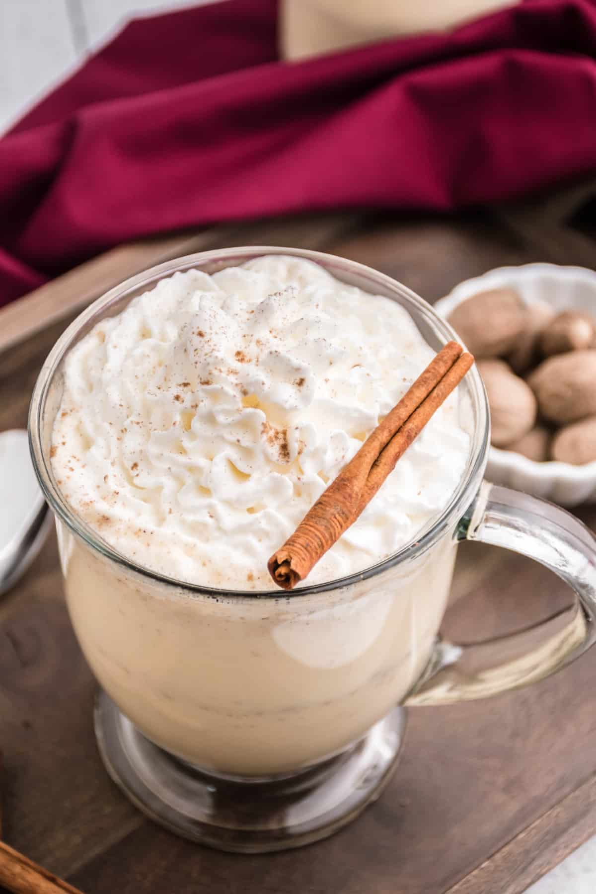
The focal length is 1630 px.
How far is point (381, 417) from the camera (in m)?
0.32
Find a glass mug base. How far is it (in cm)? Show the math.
Pixel: (248, 798)
Opposite edges: (113, 780), (379, 793)
Span in the image = √((379 − 113)² + (793 − 780)²) = 266 px
Physical span ≈ 6.1 cm
Depth = focal length × physical span / span in the image = 1630 × 6.1 / 266 = 37.4 cm
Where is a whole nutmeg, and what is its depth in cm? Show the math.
Pixel: (506, 402)
Opposite edges: (496, 360), (516, 440)
Span in the image = √((516 − 496)² + (440 − 360)²) = 82 px
Physical span ≈ 2.2 cm
Depth = focal length × physical span / span in the image = 1630 × 2.2 / 82 = 43.7 cm
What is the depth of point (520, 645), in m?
0.36
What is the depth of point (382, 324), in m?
0.34
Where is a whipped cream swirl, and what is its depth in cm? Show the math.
Pixel: (244, 420)
Opposite edges: (54, 442), (458, 399)
Span in the image = √((458 − 54)² + (442 − 399)²) = 406 px
Physical span ≈ 8.0 cm
Depth = focal length × physical span / span in the image = 1630 × 8.0 / 406 = 32.1 cm
